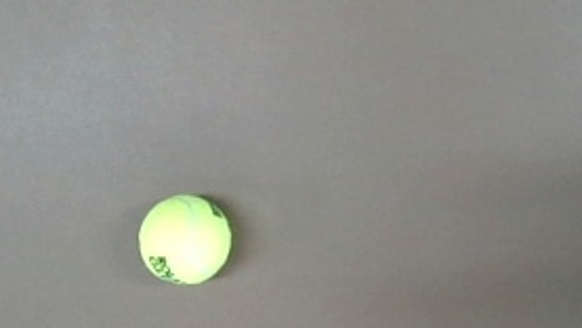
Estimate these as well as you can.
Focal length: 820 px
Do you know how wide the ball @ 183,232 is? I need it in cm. 6.6
